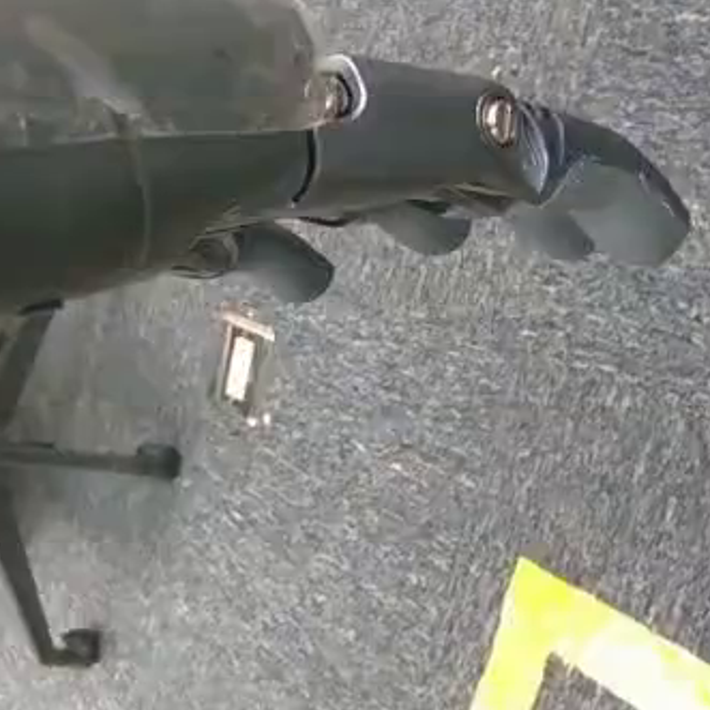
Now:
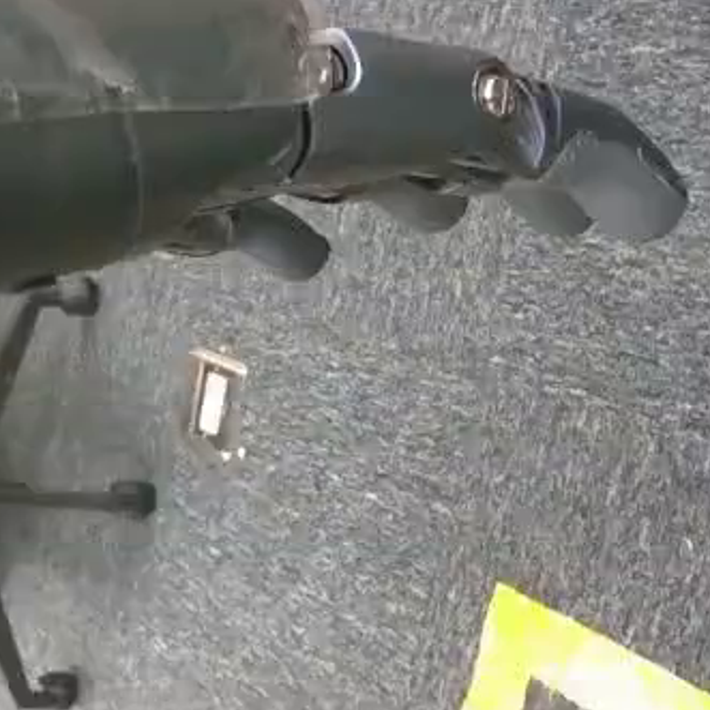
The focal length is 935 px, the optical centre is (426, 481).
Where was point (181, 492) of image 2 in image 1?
[206, 457]
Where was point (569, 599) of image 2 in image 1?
[591, 577]
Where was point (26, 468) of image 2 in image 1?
[54, 429]
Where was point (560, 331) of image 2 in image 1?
[593, 305]
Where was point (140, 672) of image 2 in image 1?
[161, 633]
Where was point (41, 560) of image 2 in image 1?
[67, 521]
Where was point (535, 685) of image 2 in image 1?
[554, 661]
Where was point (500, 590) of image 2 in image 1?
[523, 566]
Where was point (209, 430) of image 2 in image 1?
[235, 395]
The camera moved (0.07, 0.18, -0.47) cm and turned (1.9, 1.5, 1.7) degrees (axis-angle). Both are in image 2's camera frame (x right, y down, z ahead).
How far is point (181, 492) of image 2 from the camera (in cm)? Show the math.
In image 1: (206, 457)
Lens distortion: small
Corrected for the turn = (206, 457) rotated by (-1.9, -1.5, -1.7) degrees = (180, 495)
Shift in y = 495 - 492 = 3 px, too small to triangulate
Depth ≈ 101.9 cm
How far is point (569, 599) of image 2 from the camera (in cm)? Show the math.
In image 1: (591, 577)
Lens distortion: small
Corrected for the turn = (591, 577) rotated by (-1.9, -1.5, -1.7) degrees = (570, 603)
Shift in y = 603 - 599 = 4 px, too small to triangulate
Depth ≈ 67.6 cm
